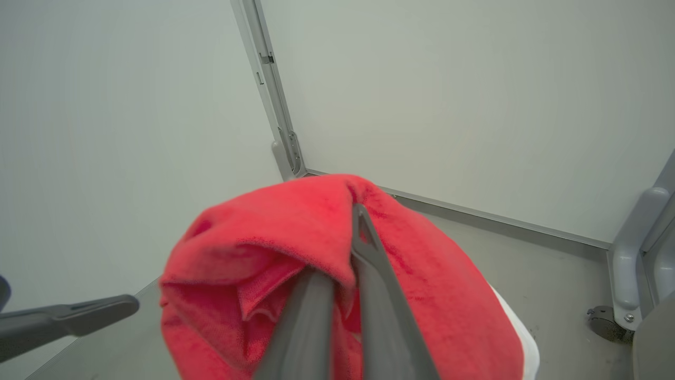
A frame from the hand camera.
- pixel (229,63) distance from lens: 69.6 cm
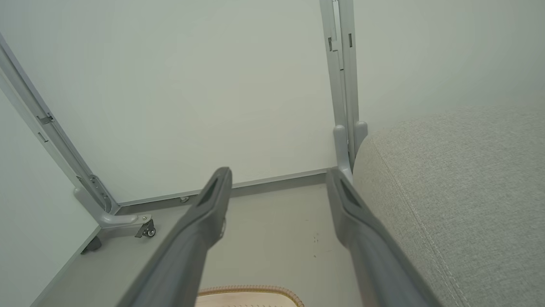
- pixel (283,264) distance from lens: 65.7 cm
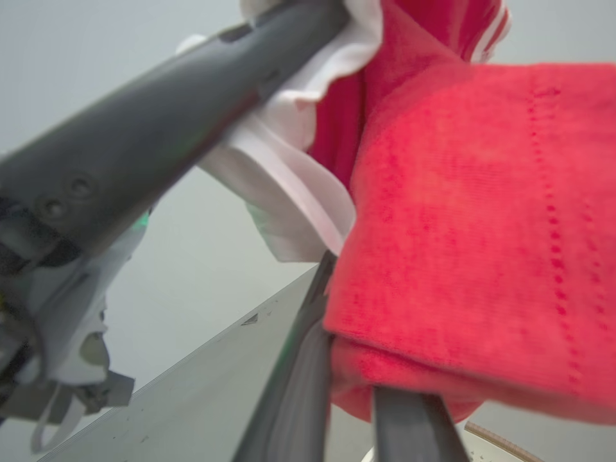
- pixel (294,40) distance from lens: 8.1 cm
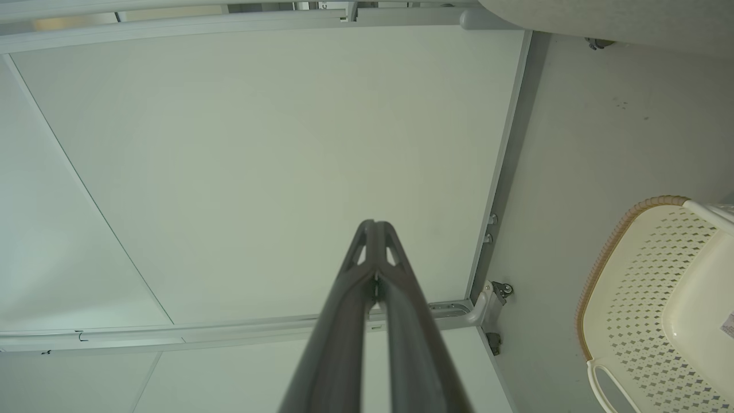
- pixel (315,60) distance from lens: 64.6 cm
